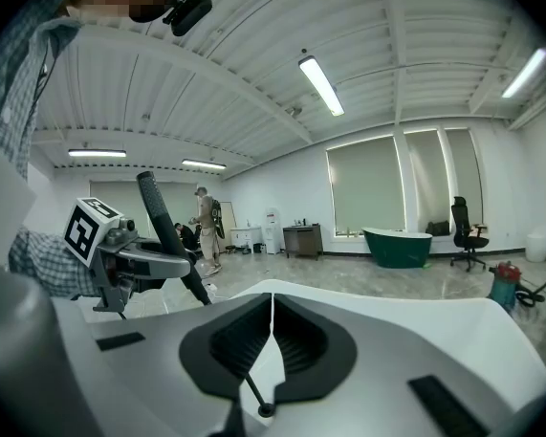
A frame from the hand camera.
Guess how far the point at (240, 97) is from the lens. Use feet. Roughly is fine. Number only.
6
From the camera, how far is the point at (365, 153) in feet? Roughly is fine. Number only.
9
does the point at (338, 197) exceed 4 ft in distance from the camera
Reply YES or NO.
YES.
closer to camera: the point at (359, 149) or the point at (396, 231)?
point at (396, 231)
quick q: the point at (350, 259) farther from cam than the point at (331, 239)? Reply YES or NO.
NO.
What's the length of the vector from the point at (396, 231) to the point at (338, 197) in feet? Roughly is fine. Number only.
5
